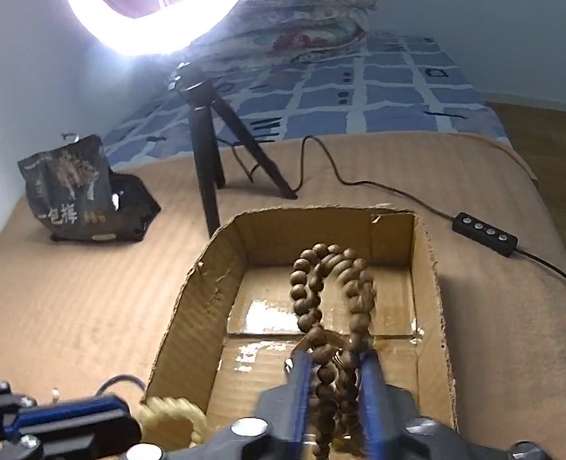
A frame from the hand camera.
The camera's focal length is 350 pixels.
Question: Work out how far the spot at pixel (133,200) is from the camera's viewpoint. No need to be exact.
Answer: Depth: 0.42 m.

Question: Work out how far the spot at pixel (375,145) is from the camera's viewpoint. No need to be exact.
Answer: Depth: 0.48 m.

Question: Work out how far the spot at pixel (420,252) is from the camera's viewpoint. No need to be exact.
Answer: Depth: 0.25 m.

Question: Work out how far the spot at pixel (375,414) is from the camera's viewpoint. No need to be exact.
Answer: Depth: 0.08 m.

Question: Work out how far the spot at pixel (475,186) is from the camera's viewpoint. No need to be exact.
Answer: Depth: 0.37 m.

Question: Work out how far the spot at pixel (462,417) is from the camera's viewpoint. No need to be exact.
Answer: Depth: 0.19 m.

